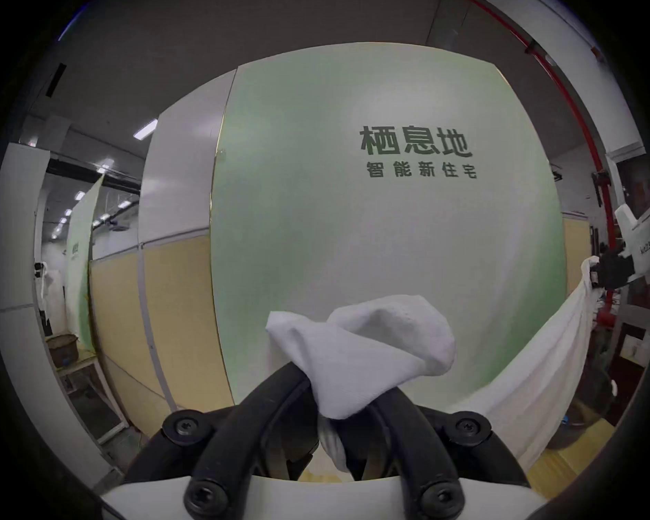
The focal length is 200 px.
Question: How far is the spot at (258,310) to the spot at (356,396)? In cm, please.
Answer: 42.4cm

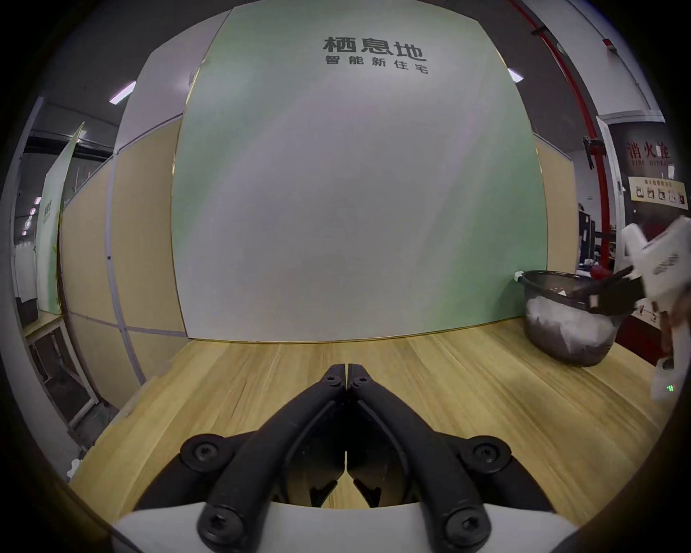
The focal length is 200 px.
Question: How far is the spot at (307,214) to the spot at (269,281)? In cm, please.
Answer: 17.0cm

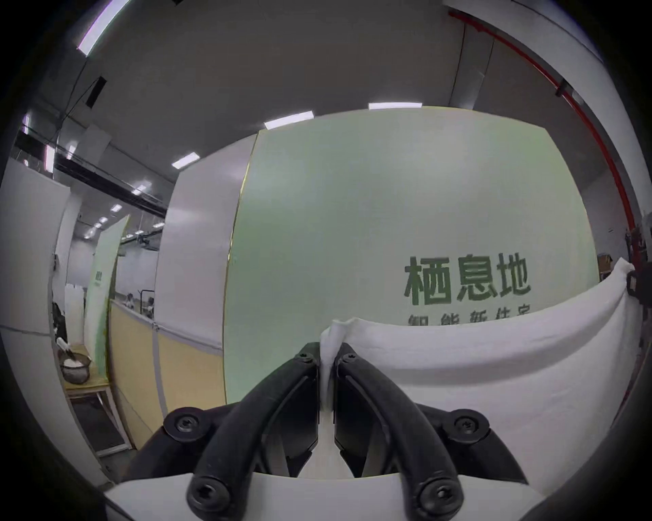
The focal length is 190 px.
Question: How far is the spot at (458,264) to the spot at (306,363)? In cm, please.
Answer: 36.4cm

